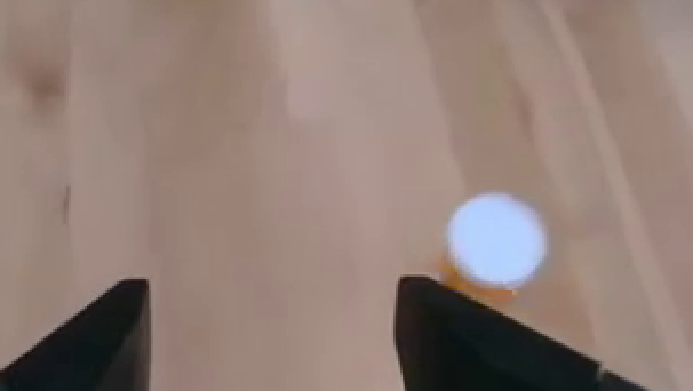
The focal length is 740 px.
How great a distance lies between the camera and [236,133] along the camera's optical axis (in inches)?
18.43

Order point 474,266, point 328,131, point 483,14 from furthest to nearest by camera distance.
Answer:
1. point 483,14
2. point 328,131
3. point 474,266

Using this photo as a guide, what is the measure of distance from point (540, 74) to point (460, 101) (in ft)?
0.180

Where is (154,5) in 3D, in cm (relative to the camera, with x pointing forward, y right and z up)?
(51.0, -13.5, 13.4)

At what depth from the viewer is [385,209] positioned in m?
0.450

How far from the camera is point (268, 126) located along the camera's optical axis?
1.545ft

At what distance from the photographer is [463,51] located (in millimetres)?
503

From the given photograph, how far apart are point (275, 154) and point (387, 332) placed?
5.05 inches

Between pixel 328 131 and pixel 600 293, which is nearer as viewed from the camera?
pixel 600 293

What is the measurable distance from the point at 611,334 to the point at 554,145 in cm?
11.7

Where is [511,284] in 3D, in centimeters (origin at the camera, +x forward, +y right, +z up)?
(36.8, 7.5, -4.2)

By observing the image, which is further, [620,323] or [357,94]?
[357,94]

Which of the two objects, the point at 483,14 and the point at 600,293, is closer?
the point at 600,293

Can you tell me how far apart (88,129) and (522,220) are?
0.884 feet

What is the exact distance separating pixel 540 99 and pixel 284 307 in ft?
0.684

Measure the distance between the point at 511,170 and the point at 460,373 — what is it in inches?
15.13

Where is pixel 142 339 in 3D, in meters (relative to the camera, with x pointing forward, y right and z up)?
(0.091, -0.025, -0.018)

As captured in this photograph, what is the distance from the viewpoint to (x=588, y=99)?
0.491 metres

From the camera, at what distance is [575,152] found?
18.65 inches

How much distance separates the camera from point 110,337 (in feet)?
0.265

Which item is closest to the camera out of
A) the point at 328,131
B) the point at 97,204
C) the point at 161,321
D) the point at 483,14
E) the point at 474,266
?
the point at 474,266

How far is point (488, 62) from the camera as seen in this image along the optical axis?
0.500 meters

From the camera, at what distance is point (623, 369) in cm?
41.7
